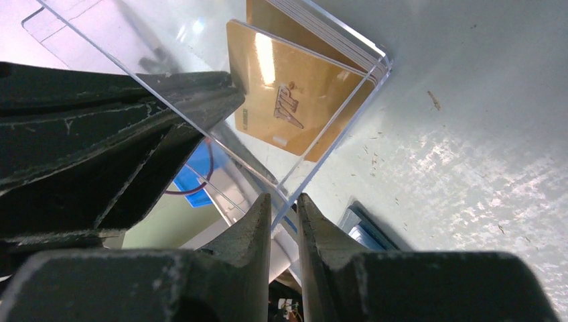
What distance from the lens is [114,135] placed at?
90 millimetres

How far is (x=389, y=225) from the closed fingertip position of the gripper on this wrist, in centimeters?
7.0

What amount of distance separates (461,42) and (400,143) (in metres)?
0.051

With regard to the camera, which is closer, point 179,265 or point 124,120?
point 179,265

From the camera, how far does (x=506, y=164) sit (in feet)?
0.287

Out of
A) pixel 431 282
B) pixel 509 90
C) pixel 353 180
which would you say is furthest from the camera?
pixel 353 180

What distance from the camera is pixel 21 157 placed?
0.237ft

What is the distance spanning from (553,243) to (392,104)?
6.8cm

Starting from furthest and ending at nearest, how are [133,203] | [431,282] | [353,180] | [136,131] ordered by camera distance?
[353,180], [133,203], [136,131], [431,282]

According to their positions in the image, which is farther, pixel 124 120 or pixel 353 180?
pixel 353 180

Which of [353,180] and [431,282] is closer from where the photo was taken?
[431,282]

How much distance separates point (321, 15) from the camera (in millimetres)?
110

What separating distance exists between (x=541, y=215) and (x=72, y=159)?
0.140 m

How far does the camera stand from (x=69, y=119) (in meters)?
0.085

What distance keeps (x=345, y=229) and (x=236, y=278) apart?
7.56 inches

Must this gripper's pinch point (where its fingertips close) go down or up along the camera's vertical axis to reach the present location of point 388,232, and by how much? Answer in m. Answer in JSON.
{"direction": "down", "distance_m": 0.027}

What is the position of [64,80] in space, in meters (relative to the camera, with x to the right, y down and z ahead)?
(-0.070, -0.026, 0.091)

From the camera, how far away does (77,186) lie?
0.350 ft

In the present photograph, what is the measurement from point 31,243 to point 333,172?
0.509 feet

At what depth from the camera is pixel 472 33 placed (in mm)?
74

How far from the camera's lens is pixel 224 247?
76 millimetres

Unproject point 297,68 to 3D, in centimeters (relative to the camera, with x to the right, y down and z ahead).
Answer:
(0.4, -3.8, 11.8)

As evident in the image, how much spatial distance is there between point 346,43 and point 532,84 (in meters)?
0.058

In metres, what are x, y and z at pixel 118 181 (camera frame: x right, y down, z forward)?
(-0.065, 0.007, 0.111)

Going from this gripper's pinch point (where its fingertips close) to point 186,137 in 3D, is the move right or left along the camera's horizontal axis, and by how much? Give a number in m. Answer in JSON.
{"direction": "left", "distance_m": 0.044}

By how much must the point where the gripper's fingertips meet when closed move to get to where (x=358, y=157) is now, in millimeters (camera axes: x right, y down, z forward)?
(40, -20, 8)

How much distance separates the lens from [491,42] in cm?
7.2
